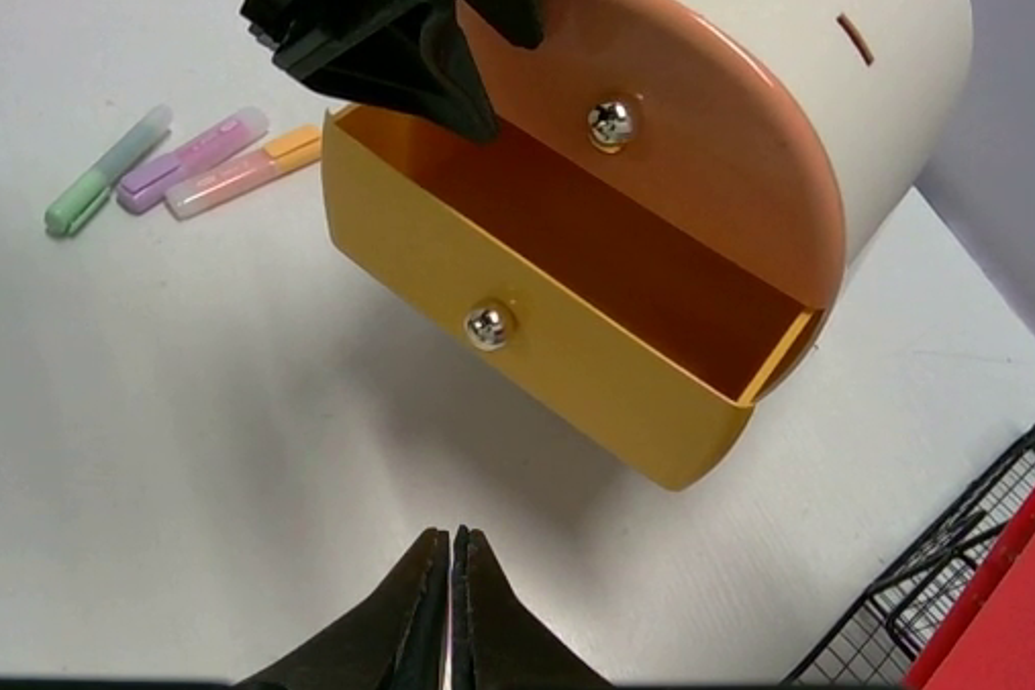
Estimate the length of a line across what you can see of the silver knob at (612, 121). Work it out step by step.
True size ~ 1.9 cm
Edge pixels: (612, 101), (612, 152)
Size in the image = 152 - 101 = 51 px
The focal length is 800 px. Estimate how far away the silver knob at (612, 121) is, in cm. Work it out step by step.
Distance = focal length * true size / size in the image = 800 * 1.9 / 51 = 29.8 cm
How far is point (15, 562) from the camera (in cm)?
42.0
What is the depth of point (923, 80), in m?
0.343
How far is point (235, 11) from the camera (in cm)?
62.8
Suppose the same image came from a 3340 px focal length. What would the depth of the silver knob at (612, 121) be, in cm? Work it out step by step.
Distance = focal length * true size / size in the image = 3340 * 1.9 / 51 = 124.4 cm
